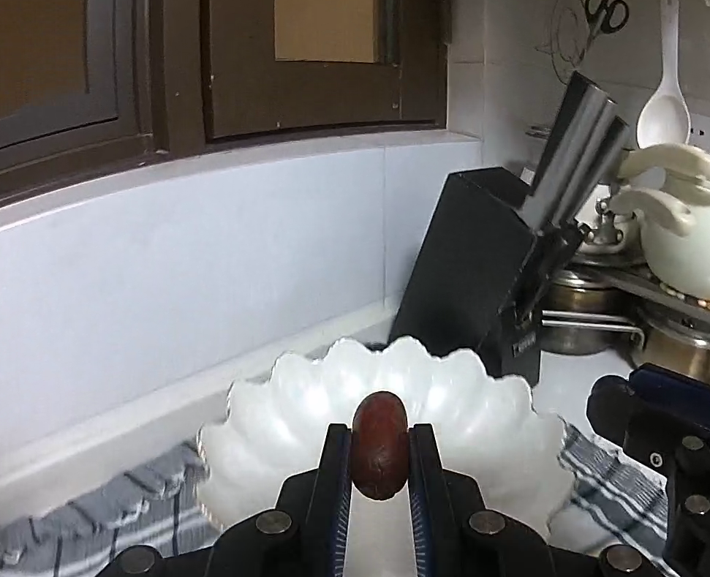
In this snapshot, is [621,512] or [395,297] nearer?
[621,512]

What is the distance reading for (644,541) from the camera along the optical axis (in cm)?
26.6

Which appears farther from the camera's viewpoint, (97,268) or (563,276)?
(563,276)

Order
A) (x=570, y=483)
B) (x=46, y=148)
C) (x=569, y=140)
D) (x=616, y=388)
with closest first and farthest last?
(x=616, y=388), (x=570, y=483), (x=569, y=140), (x=46, y=148)

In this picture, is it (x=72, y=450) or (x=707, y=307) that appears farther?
(x=707, y=307)

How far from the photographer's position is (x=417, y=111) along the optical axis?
22.87 inches

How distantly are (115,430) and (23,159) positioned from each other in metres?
0.289

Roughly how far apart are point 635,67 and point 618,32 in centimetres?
5.1

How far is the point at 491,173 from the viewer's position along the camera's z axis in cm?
42.1

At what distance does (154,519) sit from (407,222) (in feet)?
1.392

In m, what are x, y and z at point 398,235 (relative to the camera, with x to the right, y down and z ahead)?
(0.052, -0.064, 0.537)

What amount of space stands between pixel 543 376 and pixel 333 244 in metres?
0.289

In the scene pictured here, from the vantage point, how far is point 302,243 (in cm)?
45.2

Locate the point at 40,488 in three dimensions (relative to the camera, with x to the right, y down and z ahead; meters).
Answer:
(-0.291, 0.174, 0.306)

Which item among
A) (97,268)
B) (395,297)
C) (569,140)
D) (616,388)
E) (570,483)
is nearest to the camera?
(616,388)

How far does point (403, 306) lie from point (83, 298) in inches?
12.92

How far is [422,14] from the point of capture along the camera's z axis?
0.529 meters

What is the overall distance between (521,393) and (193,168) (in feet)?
1.150

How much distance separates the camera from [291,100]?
460 mm

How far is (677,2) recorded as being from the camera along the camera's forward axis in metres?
0.343

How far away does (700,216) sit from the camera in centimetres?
34.4

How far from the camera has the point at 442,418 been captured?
15.94 inches

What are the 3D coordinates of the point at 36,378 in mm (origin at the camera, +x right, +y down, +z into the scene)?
(-271, 70, 305)
